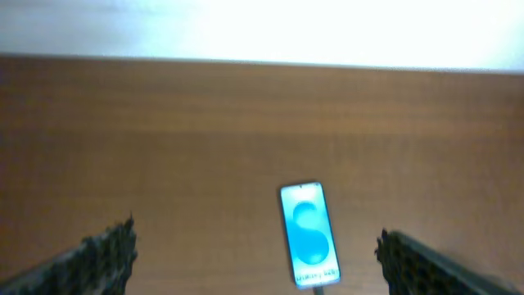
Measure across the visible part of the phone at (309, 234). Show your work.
Actual span ~ 7.4 cm
Endpoints: (287, 238), (331, 231)
Apparent span = sqrt((331 - 287)**2 + (238 - 231)**2) = 45 px
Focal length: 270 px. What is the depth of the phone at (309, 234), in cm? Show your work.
Distance = focal length * actual span / apparent span = 270 * 7.4 / 45 = 44.4 cm
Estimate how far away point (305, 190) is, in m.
0.46
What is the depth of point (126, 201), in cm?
44.1
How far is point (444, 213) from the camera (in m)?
0.47
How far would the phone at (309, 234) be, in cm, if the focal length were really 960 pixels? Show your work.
Distance = focal length * actual span / apparent span = 960 * 7.4 / 45 = 157.9 cm
